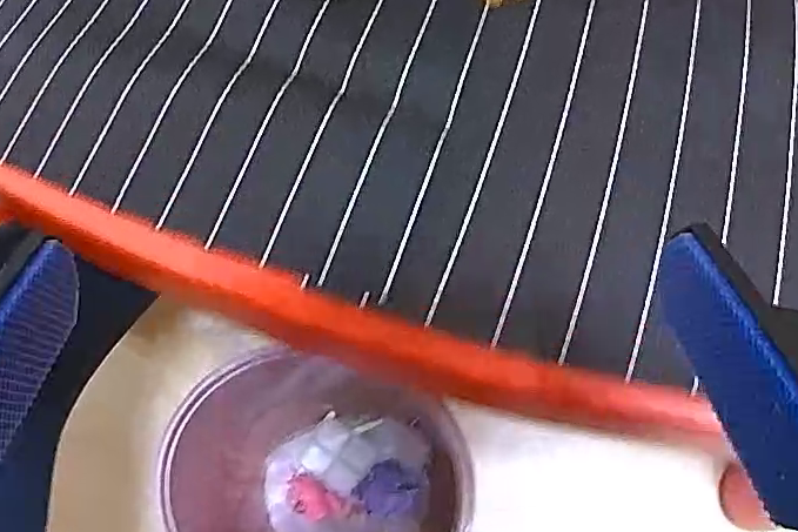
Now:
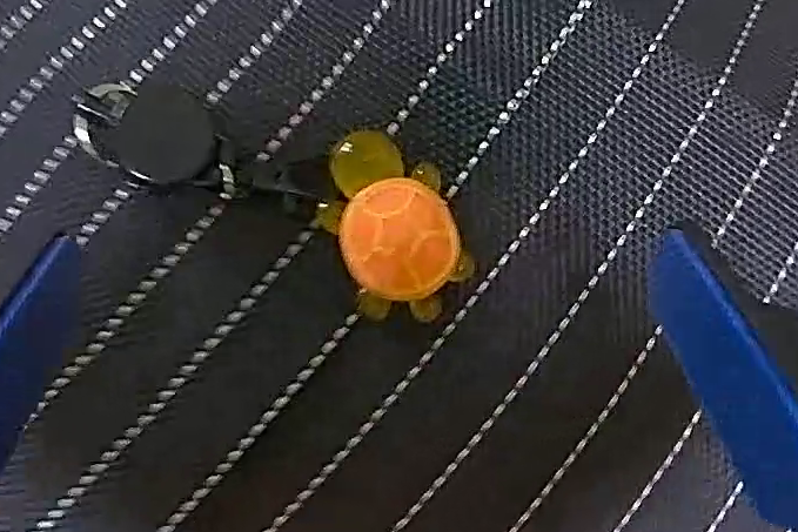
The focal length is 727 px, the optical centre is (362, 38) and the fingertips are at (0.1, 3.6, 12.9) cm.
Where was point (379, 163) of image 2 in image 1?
out of view
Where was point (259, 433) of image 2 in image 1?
[466, 75]
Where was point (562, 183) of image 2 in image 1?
out of view
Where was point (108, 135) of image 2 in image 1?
out of view
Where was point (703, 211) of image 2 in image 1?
out of view
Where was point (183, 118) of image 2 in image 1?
out of view
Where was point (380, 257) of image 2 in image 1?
out of view
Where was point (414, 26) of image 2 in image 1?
out of view
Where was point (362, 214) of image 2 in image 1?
out of view
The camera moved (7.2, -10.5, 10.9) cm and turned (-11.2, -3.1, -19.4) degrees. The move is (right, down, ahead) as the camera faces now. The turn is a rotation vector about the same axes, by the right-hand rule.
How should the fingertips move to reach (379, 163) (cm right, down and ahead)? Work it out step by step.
Match in image 1: out of view, so can't triangulate
Depth by eye ≈ 15.7 cm
Right of the camera = (x - centre x) · depth / focal length = (379 - 362) · 15.7 / 727 = 0.4 cm
Down from the camera = (y - centre y) · depth / focal length = (163 - 38) · 15.7 / 727 = 2.7 cm
Offset = (right, down, depth) - fingertips = (0.4, 2.7, 15.7) - (0.1, 3.6, 12.9) = (0.3, -0.9, 2.8) cm
Would closing now pinch that exact spot? no
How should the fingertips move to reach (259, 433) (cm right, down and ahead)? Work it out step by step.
Match in image 1: (466, 75)
Lens distortion: too large to triangulate
Depth by eye ≈ 13.8 cm
Right of the camera ≈ -2.2 cm
Down from the camera ≈ 8.5 cm
Offset = (right, down, depth) - fingertips = (-2.2, 8.5, 13.8) - (0.1, 3.6, 12.9) = (-2.3, 4.9, 0.9) cm
Would closing now pinch that exact spot? no
